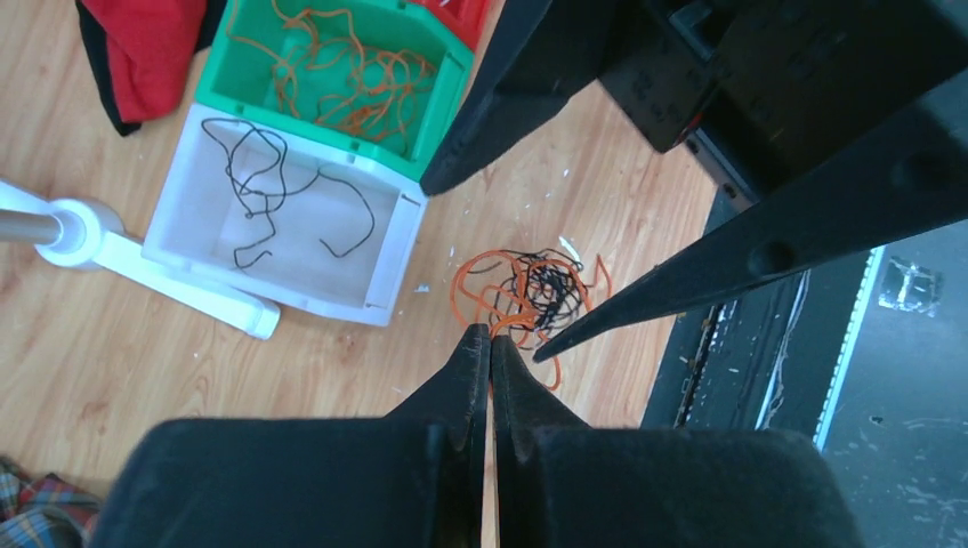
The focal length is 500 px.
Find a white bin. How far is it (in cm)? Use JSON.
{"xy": [344, 288], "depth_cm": 43.4}
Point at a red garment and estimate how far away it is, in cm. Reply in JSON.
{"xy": [152, 27], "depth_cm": 39.7}
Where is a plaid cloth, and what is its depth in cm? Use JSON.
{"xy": [48, 510], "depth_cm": 38.2}
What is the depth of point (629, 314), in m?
0.137
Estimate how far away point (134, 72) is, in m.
0.407
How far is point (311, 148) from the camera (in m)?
0.363
